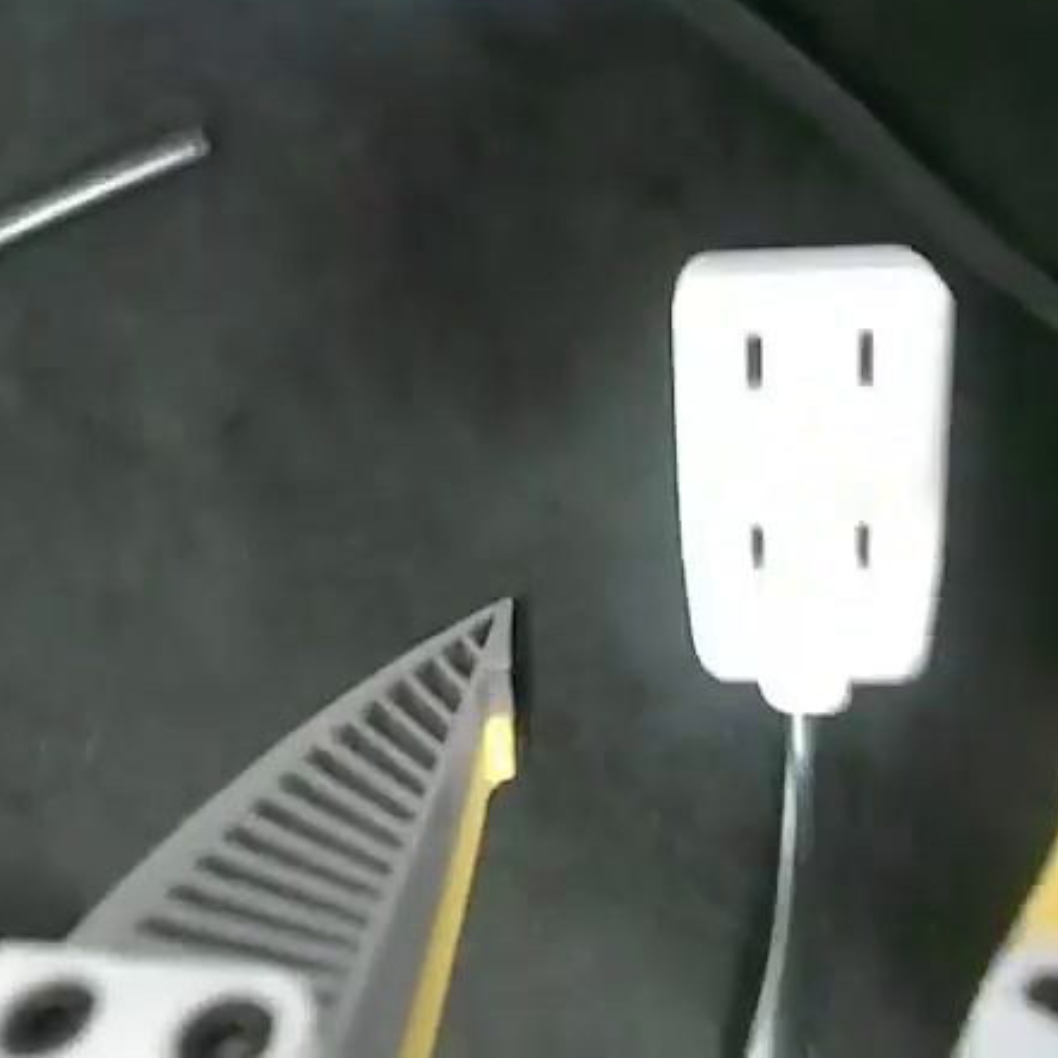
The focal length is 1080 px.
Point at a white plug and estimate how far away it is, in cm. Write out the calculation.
Location: (809, 351)
Endpoints: (680, 481), (946, 481)
Span in the image = 946 − 680 = 266 px
Real span ≈ 3.2 cm
Depth = focal length × real span / span in the image = 1080 × 3.2 / 266 = 13.0 cm
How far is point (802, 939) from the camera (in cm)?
17.0
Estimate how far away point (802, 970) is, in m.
0.171
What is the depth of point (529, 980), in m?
0.181
